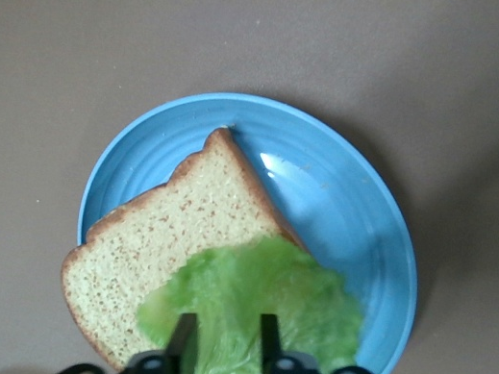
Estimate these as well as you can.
* **three-part end effector move to the plate @ [325, 187]:** Right by 0.049 meters, up by 0.062 meters and forward by 0.042 meters.
* **range to the green lettuce leaf from gripper tips:** 0.024 meters.
